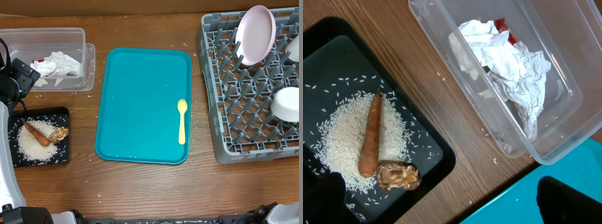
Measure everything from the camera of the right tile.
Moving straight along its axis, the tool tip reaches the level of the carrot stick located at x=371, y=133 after seventeen centimetres.
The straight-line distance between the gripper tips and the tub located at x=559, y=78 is thirty-six centimetres.
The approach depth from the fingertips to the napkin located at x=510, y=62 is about twenty-three centimetres.
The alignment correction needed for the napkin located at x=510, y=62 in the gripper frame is ten centimetres right and one centimetre up.
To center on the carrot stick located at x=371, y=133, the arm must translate left.
